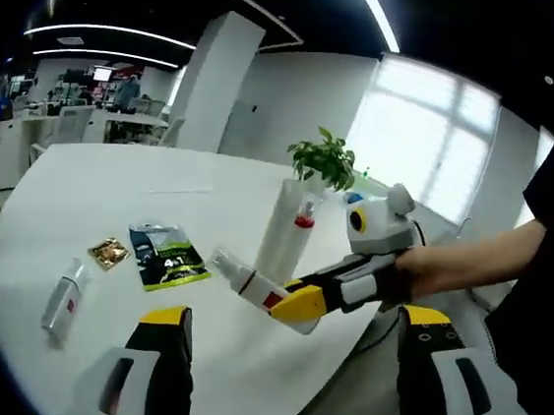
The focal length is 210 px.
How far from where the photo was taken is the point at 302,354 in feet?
0.755

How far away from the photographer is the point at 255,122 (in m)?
3.422

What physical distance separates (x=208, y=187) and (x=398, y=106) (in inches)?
99.26

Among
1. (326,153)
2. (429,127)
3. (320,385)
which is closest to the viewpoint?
(320,385)

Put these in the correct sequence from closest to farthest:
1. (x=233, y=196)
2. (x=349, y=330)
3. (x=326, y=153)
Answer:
(x=349, y=330) → (x=233, y=196) → (x=326, y=153)

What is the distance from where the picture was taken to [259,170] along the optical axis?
121.5 centimetres

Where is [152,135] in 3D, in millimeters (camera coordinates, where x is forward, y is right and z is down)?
(2727, -1990, -1143)

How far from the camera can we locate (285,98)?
303.8 centimetres

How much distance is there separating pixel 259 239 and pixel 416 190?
7.479 ft

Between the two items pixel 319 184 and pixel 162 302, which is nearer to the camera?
pixel 162 302

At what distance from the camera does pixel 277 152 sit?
3.172m

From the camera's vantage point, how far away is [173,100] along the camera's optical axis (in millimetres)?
2788

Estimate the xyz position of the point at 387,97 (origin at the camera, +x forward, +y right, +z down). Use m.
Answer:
(2.141, 1.376, -1.437)

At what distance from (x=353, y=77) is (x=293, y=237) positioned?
9.693 feet

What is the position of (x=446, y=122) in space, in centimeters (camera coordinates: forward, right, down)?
(170.3, 196.0, -104.6)

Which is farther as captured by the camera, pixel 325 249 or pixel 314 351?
pixel 325 249

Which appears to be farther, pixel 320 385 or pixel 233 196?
pixel 233 196

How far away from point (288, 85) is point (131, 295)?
11.524 feet

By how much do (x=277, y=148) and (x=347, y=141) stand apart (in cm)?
113.5

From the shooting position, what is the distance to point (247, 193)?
2.510 feet

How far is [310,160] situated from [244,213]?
60.7 centimetres

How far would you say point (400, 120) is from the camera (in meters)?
2.080

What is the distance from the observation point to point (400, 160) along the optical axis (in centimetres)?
212.7
